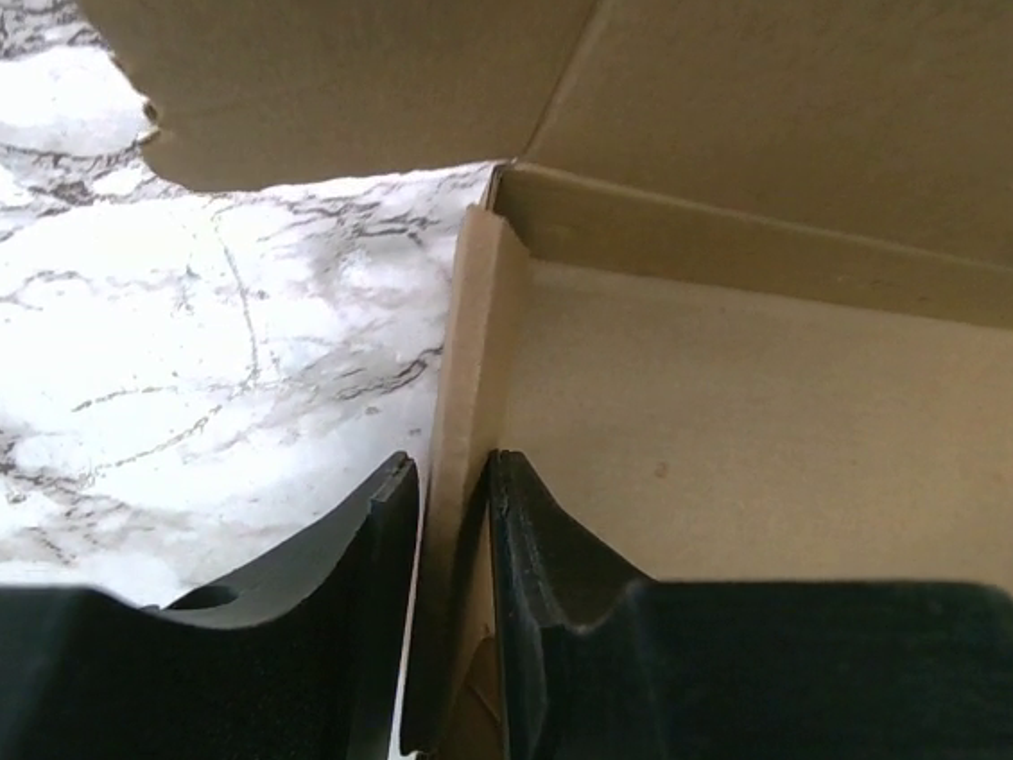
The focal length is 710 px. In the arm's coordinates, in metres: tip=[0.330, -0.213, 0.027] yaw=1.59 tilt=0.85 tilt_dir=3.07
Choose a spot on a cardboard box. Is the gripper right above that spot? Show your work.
Cardboard box: at (753, 293)
Spot straight below the gripper: (453, 465)
Error right in the image ≈ 0.070 m
Error up in the image ≈ 0.037 m
Image right, in the arm's axes = (cos(yaw), sin(yaw)) = (cos(1.59), sin(1.59)) = (-0.019, 1.000)
Image up, in the arm's axes = (-sin(yaw), cos(yaw)) = (-1.000, -0.019)
Move = error right · image right + error up · image up = 0.070 · (-0.019, 1.000) + 0.037 · (-1.000, -0.019) = (-0.038, 0.069) m
New position = tip + move = (0.330, -0.213) + (-0.038, 0.069) = (0.292, -0.144) m
Distance to move = √((-0.038)² + 0.069²) = 0.079 m
Lined up (within 0.02 m)? 0.079 ≥ 0.02, so no
